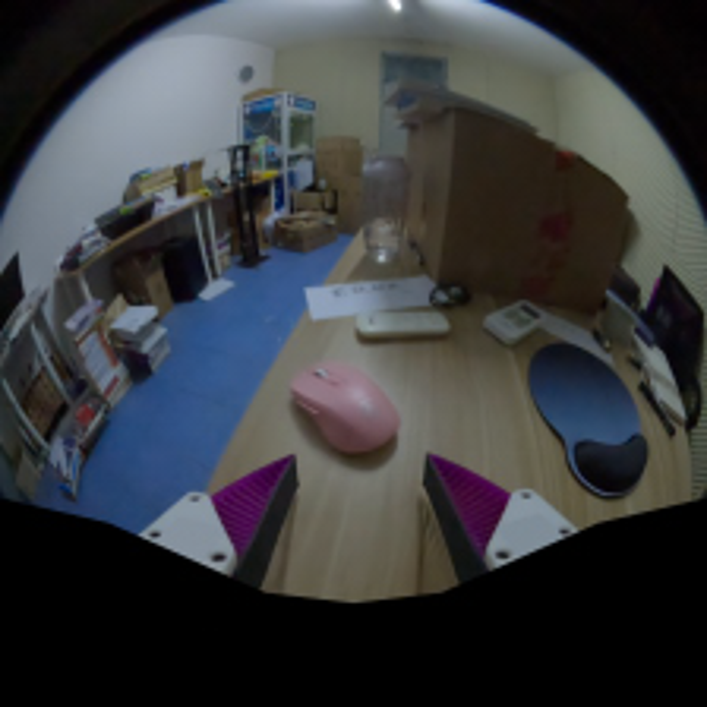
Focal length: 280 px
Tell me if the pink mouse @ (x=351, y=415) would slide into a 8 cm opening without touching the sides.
yes

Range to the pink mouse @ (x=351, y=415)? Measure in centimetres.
21.7

